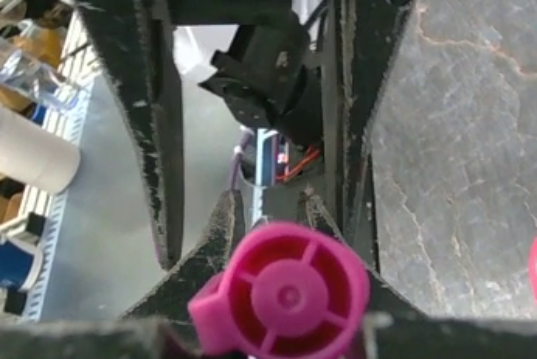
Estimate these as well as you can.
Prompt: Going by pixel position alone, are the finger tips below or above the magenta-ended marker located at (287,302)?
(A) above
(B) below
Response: (A) above

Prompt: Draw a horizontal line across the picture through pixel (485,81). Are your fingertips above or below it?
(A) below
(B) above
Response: (A) below

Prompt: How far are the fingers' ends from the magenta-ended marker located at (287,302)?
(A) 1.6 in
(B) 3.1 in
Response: (B) 3.1 in

